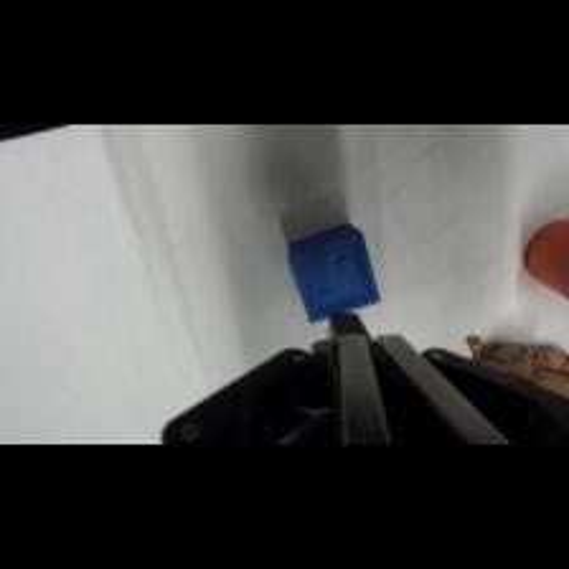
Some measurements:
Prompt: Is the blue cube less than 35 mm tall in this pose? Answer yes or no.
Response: no

